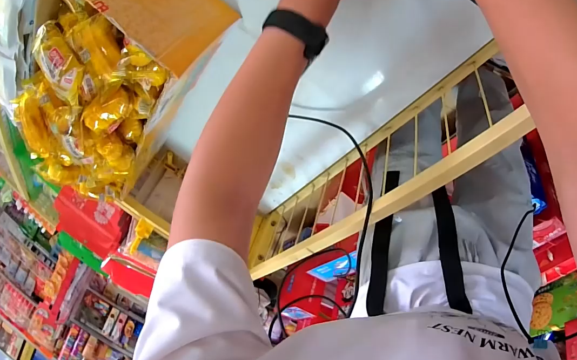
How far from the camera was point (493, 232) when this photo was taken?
0.487 meters

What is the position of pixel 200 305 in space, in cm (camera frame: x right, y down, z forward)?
(-6.4, 8.8, 21.6)

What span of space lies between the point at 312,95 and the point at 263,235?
1.315 ft

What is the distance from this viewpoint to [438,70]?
1.368ft

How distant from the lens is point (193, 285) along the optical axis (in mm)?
226

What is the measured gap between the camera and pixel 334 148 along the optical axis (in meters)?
0.594

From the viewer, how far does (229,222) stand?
0.272 meters

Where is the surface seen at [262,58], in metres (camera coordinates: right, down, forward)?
(-0.024, -0.102, 0.269)

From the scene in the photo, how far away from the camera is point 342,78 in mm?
476

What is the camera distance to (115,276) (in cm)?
65.4

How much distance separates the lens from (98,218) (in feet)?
2.465

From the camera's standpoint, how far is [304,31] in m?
0.295

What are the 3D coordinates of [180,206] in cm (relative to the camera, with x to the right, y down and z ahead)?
(-9.7, 2.5, 28.8)
